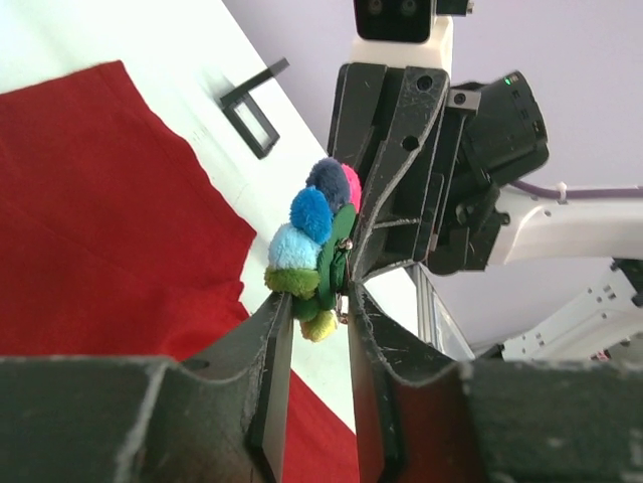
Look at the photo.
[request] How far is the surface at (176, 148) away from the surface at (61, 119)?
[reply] 8.9 centimetres
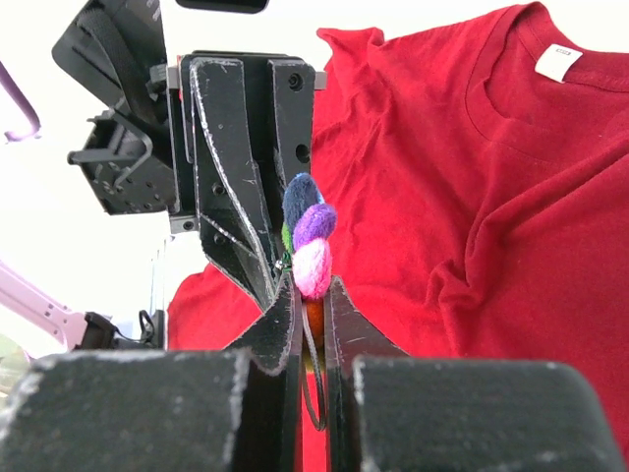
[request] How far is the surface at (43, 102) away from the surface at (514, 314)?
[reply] 74.0 centimetres
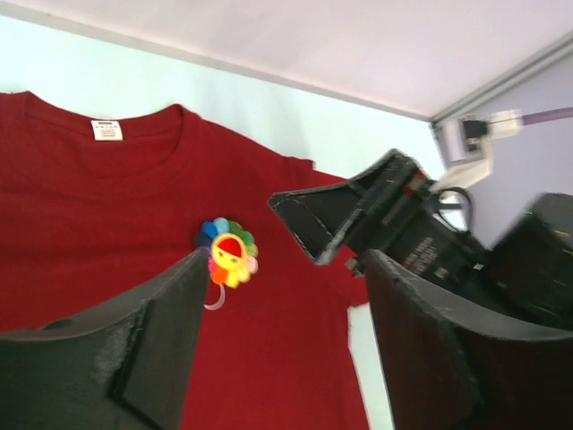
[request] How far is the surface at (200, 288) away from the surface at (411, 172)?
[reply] 17.8 centimetres
